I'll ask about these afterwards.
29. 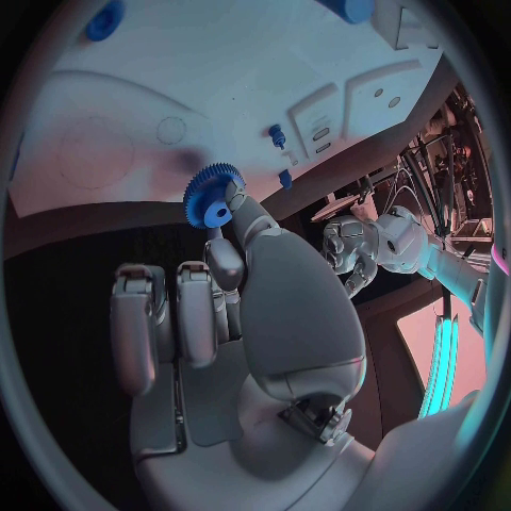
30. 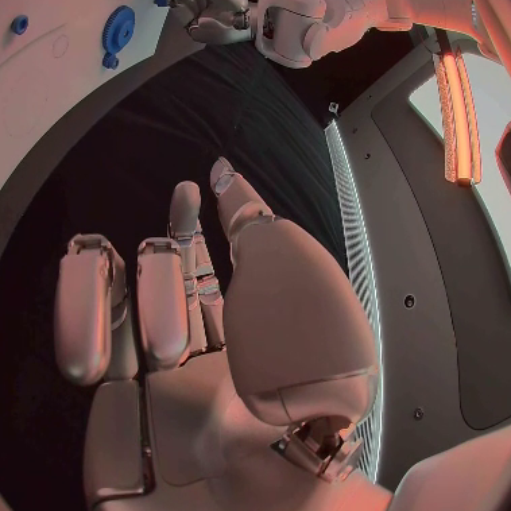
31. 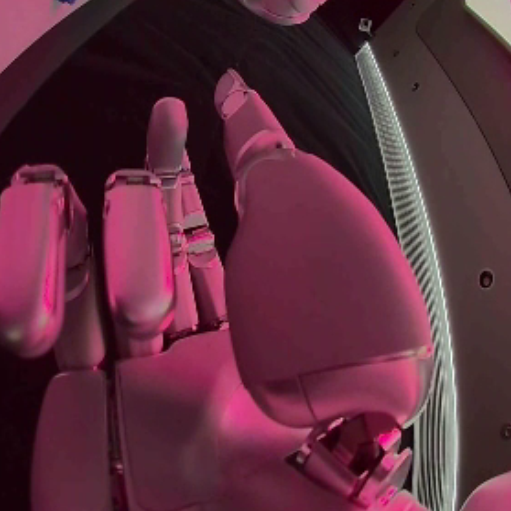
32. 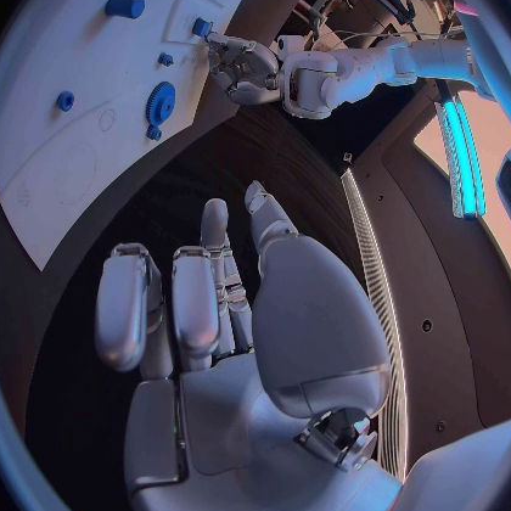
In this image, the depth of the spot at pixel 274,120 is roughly 77.4 in.
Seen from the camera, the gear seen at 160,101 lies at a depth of 7.2 in.
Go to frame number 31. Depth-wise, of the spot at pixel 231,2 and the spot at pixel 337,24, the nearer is the spot at pixel 231,2.
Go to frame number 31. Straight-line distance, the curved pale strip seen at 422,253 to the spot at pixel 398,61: 63.7 in.
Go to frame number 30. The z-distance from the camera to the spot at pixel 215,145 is 33.7 in.
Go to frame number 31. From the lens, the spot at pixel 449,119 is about 51.5 in away.
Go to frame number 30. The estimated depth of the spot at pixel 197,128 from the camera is 31.9 in.
